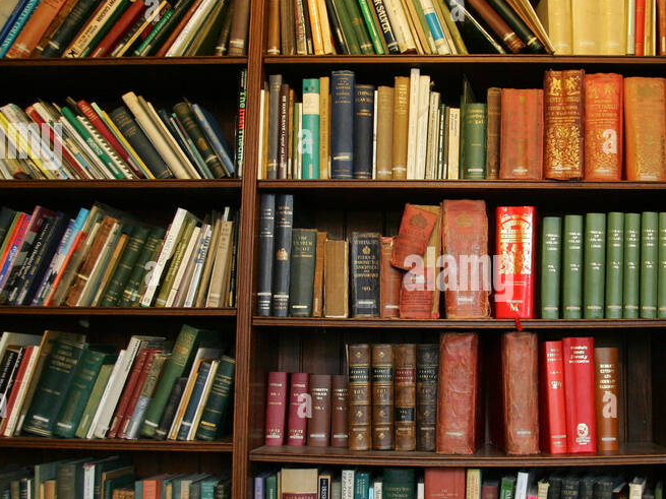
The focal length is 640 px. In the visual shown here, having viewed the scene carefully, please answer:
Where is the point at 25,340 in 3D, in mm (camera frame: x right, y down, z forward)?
(-827, 266, 1959)

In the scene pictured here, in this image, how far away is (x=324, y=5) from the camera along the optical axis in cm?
188

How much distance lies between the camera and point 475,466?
61.9 inches

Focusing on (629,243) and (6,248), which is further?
(6,248)

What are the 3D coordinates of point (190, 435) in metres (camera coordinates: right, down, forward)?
(-0.36, 0.49, 1.74)

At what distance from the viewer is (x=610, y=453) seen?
4.94ft

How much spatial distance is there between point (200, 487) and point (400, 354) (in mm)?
644

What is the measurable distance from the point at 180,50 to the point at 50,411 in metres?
1.03

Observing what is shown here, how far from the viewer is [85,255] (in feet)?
6.28

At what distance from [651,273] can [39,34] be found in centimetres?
180

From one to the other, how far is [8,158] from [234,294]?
74cm

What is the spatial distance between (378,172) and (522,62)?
0.48 meters

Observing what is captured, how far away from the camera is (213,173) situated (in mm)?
1885

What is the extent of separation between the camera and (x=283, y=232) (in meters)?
1.77

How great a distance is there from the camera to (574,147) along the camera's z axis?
64.1 inches

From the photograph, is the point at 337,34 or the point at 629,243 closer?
the point at 629,243

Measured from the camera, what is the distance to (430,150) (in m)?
1.76

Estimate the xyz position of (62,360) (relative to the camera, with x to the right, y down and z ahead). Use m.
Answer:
(-0.71, 0.31, 1.88)

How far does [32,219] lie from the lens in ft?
6.45

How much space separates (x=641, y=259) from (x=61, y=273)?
1.55 m

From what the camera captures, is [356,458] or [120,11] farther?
[120,11]
